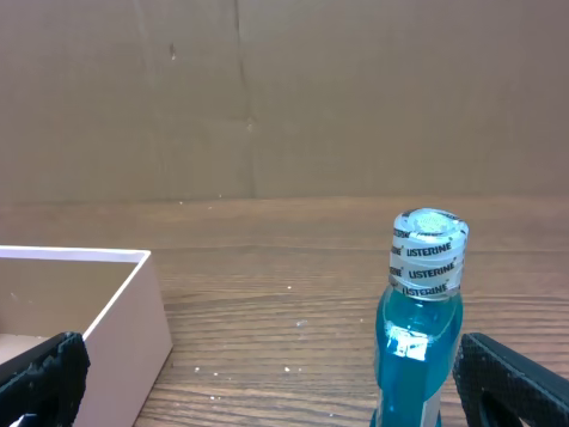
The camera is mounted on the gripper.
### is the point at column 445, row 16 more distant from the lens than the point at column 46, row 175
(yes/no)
no

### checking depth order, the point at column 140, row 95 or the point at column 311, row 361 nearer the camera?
the point at column 311, row 361

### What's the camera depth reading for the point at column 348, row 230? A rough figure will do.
approximately 21in

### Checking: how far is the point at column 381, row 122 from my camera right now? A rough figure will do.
approximately 23in

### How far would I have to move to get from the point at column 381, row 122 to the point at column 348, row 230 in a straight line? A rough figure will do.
approximately 7in

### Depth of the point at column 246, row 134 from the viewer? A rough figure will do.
approximately 23in

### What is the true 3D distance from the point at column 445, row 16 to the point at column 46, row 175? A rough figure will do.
approximately 26in

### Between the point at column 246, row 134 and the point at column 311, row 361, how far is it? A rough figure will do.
approximately 15in

